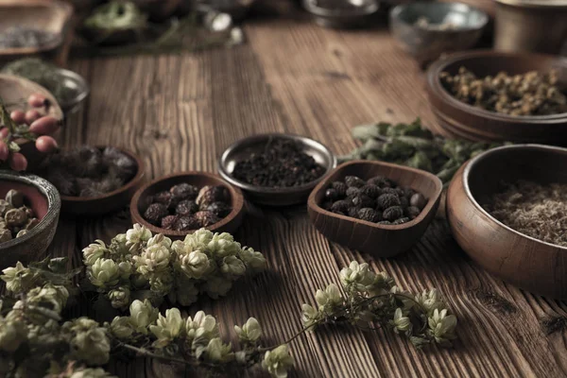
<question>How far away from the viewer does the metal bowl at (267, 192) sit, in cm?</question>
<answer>75.9 centimetres</answer>
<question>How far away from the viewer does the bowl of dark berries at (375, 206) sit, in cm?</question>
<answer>73.0 centimetres</answer>
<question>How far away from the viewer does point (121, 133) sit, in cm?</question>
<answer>90.9 centimetres</answer>
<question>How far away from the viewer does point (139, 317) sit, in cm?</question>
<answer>62.6 centimetres</answer>
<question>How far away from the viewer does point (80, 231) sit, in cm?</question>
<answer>75.3 centimetres</answer>
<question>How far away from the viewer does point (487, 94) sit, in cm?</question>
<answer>88.5 centimetres</answer>
